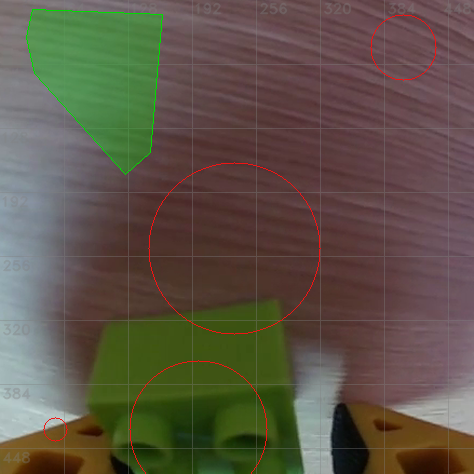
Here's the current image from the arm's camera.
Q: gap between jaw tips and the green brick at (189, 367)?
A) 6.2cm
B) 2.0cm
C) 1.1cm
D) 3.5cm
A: D
